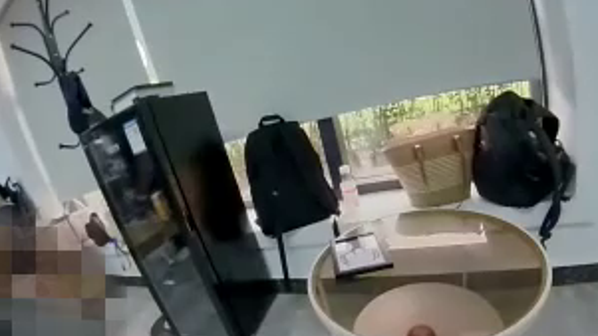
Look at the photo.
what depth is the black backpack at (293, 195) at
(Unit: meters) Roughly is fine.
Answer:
about 1.34m
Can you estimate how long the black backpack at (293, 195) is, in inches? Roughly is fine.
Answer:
about 21in
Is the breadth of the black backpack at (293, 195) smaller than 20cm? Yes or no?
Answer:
no
